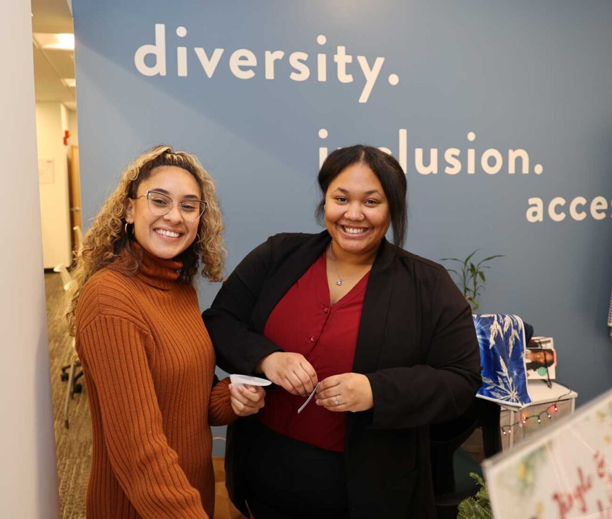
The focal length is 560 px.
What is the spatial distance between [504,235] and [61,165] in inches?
368

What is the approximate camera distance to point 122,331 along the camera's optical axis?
1.21 meters

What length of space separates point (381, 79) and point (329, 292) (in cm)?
203

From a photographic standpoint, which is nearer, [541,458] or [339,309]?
[541,458]

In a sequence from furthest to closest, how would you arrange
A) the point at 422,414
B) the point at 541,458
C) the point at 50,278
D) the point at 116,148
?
the point at 50,278 > the point at 116,148 > the point at 422,414 > the point at 541,458

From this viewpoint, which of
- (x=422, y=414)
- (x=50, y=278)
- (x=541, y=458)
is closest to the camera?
(x=541, y=458)

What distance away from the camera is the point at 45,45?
5.09 m

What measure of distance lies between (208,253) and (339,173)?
1.48ft

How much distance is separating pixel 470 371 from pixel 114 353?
958 millimetres

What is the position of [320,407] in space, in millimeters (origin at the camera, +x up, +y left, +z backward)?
(-425, -40, -1596)

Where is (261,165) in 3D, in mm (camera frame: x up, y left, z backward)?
(540, 257, -3207)

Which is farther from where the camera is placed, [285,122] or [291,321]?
[285,122]

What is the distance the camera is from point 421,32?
10.9 feet

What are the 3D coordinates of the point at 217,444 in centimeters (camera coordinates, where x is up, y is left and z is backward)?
(-112, 54, -338)

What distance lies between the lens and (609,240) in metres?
3.79

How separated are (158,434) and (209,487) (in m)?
0.43

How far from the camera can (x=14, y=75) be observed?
1.22 m

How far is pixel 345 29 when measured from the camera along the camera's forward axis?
3203 mm

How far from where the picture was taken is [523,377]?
2.85 meters

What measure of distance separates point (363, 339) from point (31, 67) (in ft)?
3.63

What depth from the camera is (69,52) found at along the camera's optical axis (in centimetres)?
551

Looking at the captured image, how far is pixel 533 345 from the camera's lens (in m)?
3.33

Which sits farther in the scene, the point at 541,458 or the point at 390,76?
the point at 390,76
